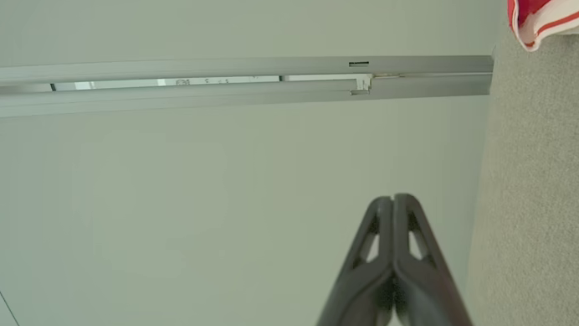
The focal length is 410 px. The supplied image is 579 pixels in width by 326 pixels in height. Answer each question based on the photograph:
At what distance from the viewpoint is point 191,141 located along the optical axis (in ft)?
2.124

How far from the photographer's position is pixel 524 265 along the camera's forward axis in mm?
328

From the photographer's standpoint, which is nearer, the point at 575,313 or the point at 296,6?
the point at 575,313

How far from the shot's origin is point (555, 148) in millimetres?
264

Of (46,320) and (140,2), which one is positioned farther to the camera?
(46,320)

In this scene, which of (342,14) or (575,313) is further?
(342,14)

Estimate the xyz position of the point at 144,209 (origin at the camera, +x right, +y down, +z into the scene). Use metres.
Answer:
(-0.221, 0.074, 0.698)

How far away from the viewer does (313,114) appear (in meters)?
0.622

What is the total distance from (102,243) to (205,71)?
33.5 centimetres

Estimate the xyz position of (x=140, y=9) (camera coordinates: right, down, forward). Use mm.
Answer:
(-191, -200, 589)

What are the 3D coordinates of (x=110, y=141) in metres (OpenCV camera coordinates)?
(-0.253, -0.031, 0.658)

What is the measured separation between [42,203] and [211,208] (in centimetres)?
25.1

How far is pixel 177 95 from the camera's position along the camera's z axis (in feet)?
2.046

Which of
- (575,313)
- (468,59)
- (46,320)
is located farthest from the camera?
(46,320)

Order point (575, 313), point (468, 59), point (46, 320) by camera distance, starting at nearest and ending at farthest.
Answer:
point (575, 313) → point (468, 59) → point (46, 320)

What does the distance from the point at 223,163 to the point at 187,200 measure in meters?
0.087

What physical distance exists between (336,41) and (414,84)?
12.8cm

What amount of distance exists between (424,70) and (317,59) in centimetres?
15.5

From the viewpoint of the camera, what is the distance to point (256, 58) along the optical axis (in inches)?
23.60

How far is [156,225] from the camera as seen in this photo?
27.82 inches

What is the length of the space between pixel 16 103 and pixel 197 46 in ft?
0.875

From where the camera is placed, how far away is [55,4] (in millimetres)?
597

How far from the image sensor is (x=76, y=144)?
664 millimetres
